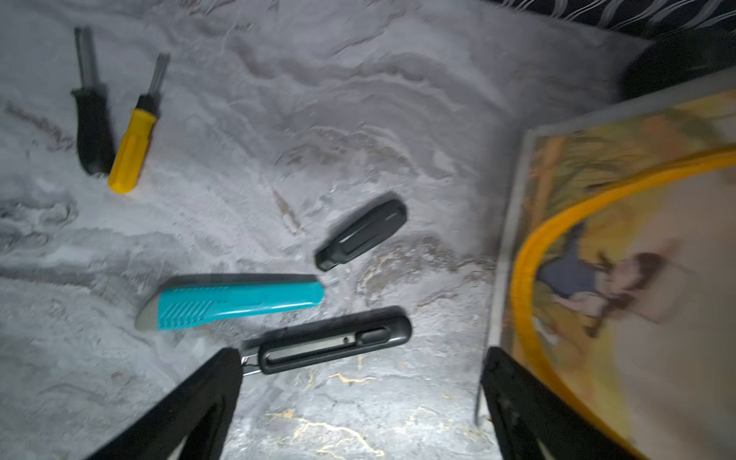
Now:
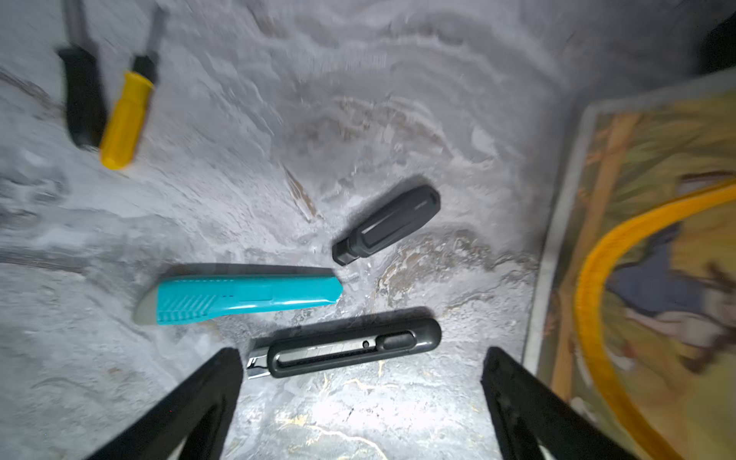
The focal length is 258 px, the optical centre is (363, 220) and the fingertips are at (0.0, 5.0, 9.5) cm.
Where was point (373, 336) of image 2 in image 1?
[352, 333]
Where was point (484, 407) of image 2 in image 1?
[454, 395]
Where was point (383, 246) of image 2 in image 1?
[359, 253]
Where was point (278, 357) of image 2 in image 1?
[268, 355]
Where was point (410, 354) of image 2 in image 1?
[386, 348]
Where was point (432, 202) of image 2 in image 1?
[401, 214]
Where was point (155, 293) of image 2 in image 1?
[155, 302]
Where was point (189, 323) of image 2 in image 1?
[186, 328]
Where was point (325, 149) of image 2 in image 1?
[307, 171]
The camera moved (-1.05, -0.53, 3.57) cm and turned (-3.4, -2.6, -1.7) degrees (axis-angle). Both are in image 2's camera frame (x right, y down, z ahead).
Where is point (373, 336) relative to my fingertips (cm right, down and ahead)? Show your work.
In image 1: (352, 333)
Lens distortion: small
Corrected for the turn = (352, 333) rotated by (3.4, 2.6, 1.7) degrees = (361, 315)
Disparity in y = 315 - 336 = -21 px
Pixels from centre = 315 - 220 = 95 px
Depth = (focal length * move down - pixels from centre * move ahead) / disparity = (258 * (-0.53) - 95 * 3.57) / (-21) = (-136.74 - 339.15) / (-21) = -475.89 / (-21) = 22.7 cm
Right of the camera: about 0.9 cm
Down from the camera: about 9.6 cm
From the fingertips = (right, down, depth) - fingertips = (0.9, 9.6, 22.7) - (0.0, 5.0, 9.5) = (0.9, 4.6, 13.2) cm
Is that point where the fingertips would close? no
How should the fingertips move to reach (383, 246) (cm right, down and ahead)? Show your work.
In image 1: (359, 253)
Lens distortion: small
Corrected for the turn = (359, 253) rotated by (3.4, 2.6, 1.7) degrees = (370, 238)
Disparity in x = 370 - 383 = -13 px
Pixels from centre = 370 - 363 = 7 px
Depth = (focal length * move right - pixels from centre * move ahead) / disparity = (258 * (-1.05) - 7 * 3.57) / (-13) = (-270.9 - 24.99) / (-13) = -295.89 / (-13) = 22.8 cm
Right of the camera = (x - centre x) * depth / focal length = (383 - 363) * 22.8 / 258 = 1.8 cm
Down from the camera = (y - centre y) * depth / focal length = (246 - 220) * 22.8 / 258 = 2.3 cm
From the fingertips = (right, down, depth) - fingertips = (1.8, 2.3, 22.8) - (0.0, 5.0, 9.5) = (1.8, -2.7, 13.3) cm
Is that point where the fingertips would close? no
